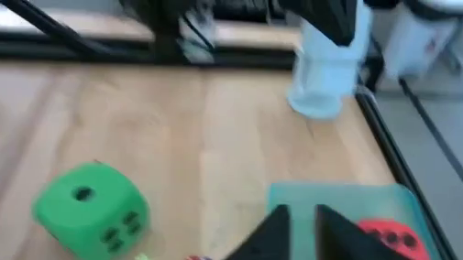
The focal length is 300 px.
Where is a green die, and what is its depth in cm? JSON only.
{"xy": [91, 210], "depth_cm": 28.2}
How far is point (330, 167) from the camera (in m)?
0.465
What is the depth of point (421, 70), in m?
2.163
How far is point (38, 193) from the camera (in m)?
0.366
